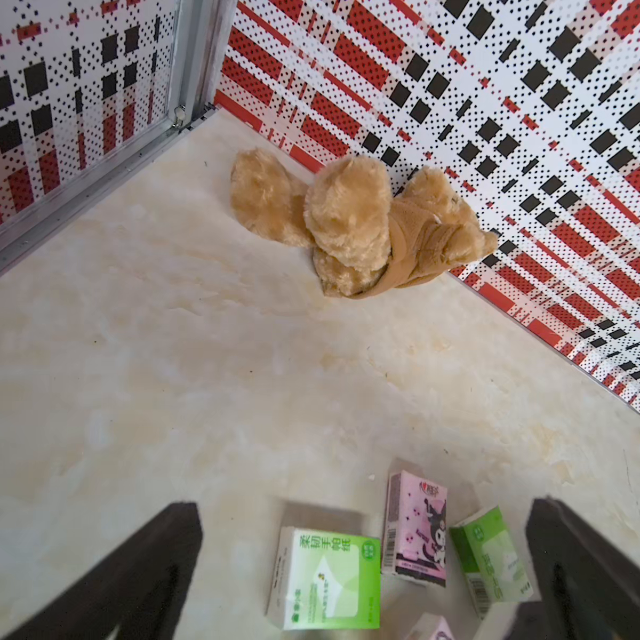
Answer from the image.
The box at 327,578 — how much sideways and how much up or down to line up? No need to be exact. 2 centimetres to the left; 18 centimetres down
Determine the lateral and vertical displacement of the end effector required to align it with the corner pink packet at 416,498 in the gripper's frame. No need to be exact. 5 centimetres to the right; 19 centimetres down
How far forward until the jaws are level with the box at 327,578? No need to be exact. 8 centimetres
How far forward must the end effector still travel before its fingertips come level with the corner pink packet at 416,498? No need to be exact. 15 centimetres
